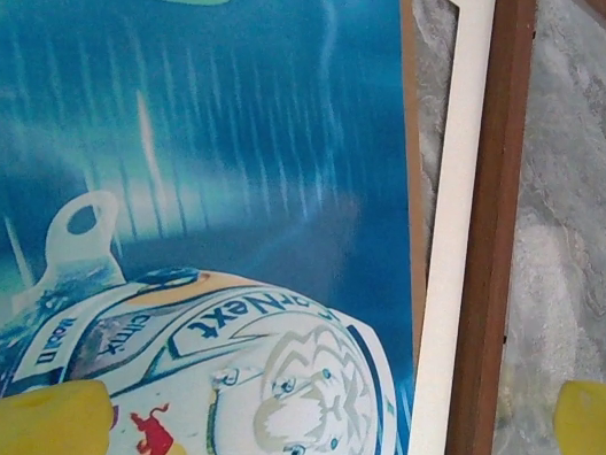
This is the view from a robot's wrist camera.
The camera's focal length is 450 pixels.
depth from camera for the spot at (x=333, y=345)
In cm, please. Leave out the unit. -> 17.1
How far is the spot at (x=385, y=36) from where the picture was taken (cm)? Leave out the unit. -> 18.2
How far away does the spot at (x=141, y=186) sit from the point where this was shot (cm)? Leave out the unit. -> 13.2
